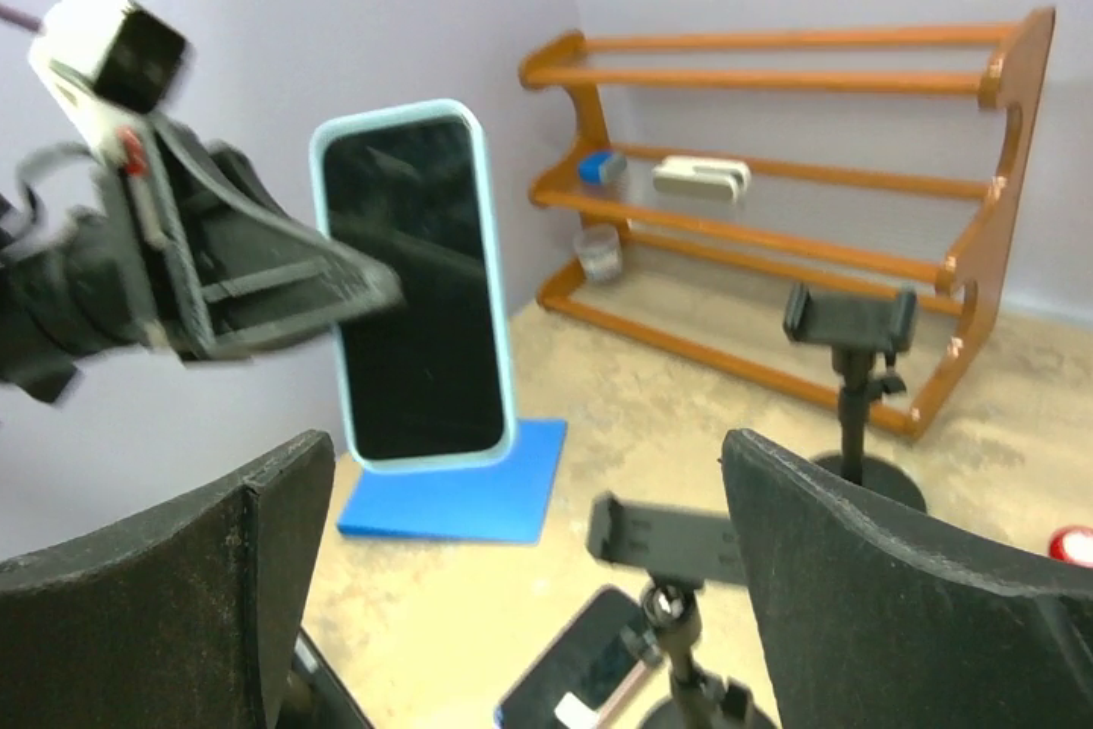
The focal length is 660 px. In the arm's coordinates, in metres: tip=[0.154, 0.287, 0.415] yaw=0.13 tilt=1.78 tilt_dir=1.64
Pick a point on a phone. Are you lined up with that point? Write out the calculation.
Phone: pixel (400, 158)
Going straight down, the gripper lands: below the picture
Error right in the picture ≈ -0.051 m
Error up in the picture ≈ 0.163 m
Picture right, in the arm's axes = (cos(yaw), sin(yaw)) = (cos(0.13), sin(0.13)) = (0.992, 0.130)
Picture up, in the arm's axes = (-sin(yaw), cos(yaw)) = (-0.130, 0.992)
Move = error right × picture right + error up × picture up = -0.051 × (0.992, 0.130) + 0.163 × (-0.130, 0.992) = (-0.072, 0.155) m
Target = tip + move = (0.154, 0.287) + (-0.072, 0.155) = (0.082, 0.442) m
Length of the move = √((-0.072)² + 0.155²) = 0.171 m
Lined up (within 0.02 m)? 0.171 ≥ 0.02, so no
